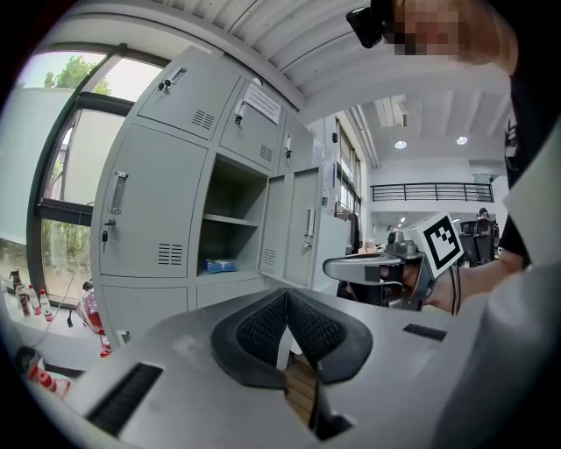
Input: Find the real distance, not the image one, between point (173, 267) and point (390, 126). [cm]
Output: 676.7
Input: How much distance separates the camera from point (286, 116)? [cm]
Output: 63.8
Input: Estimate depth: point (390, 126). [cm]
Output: 354.8
